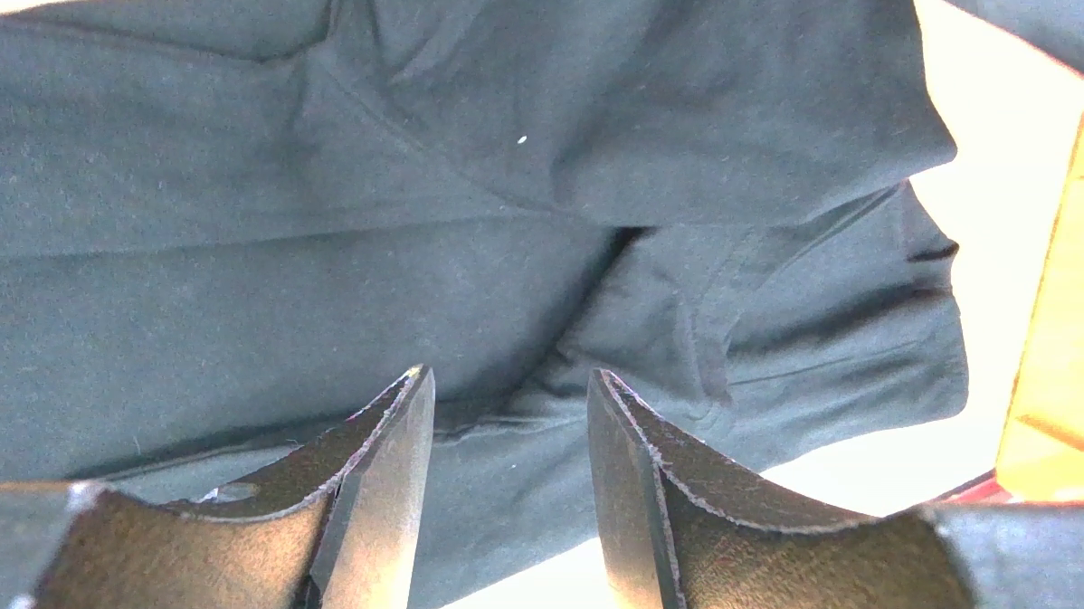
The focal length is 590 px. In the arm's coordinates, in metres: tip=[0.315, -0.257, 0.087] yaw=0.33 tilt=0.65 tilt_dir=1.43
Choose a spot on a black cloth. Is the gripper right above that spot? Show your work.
Black cloth: pixel (293, 185)
Going straight down, the gripper lands at: (446, 302)
Gap right in the picture ≈ -0.048 m
Gap up in the picture ≈ 0.044 m
Picture right, in the arm's axes = (cos(yaw), sin(yaw)) = (cos(0.33), sin(0.33)) = (0.946, 0.324)
Picture up, in the arm's axes = (-sin(yaw), cos(yaw)) = (-0.324, 0.946)
Move = gap right * picture right + gap up * picture up = -0.048 * (0.946, 0.324) + 0.044 * (-0.324, 0.946) = (-0.060, 0.026) m
New position = tip + move = (0.315, -0.257) + (-0.060, 0.026) = (0.255, -0.231) m
Distance to move = sqrt((-0.060)^2 + 0.026^2) = 0.065 m
Lined up (within 0.02 m)? 0.065 >= 0.02, so no
